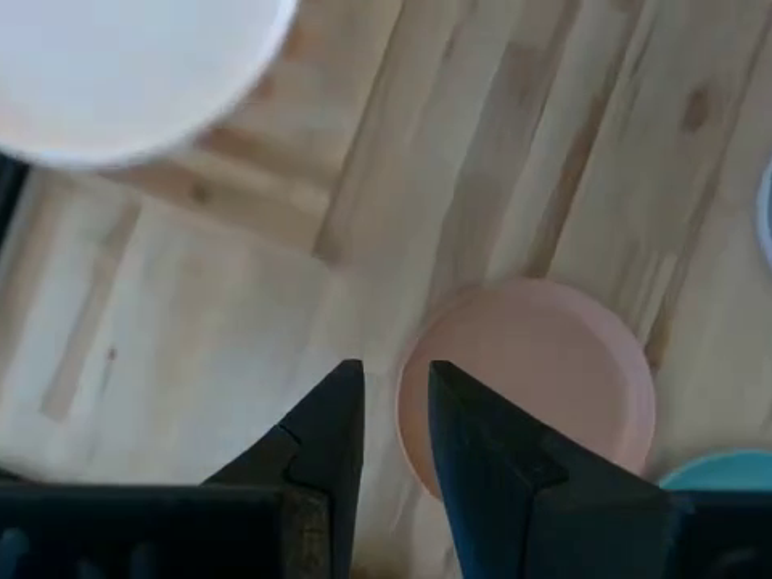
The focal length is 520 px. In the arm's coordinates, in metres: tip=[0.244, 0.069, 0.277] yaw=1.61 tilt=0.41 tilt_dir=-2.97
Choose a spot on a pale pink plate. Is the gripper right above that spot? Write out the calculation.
Pale pink plate: at (528, 335)
Spot straight below the gripper: (391, 342)
Offset right in the image ≈ 0.104 m
Offset up in the image ≈ 0.005 m
Image right, in the arm's axes = (cos(yaw), sin(yaw)) = (cos(1.61), sin(1.61)) = (-0.039, 0.999)
Image up, in the arm's axes = (-sin(yaw), cos(yaw)) = (-0.999, -0.039)
Move = offset right × image right + offset up × image up = 0.104 × (-0.039, 0.999) + 0.005 × (-0.999, -0.039) = (-0.009, 0.104) m
Goal = tip + move = (0.244, 0.069) + (-0.009, 0.104) = (0.235, 0.173) m
Length of the move = √((-0.009)² + 0.104²) = 0.104 m
Lined up (within 0.02 m)? 0.104 ≥ 0.02, so no
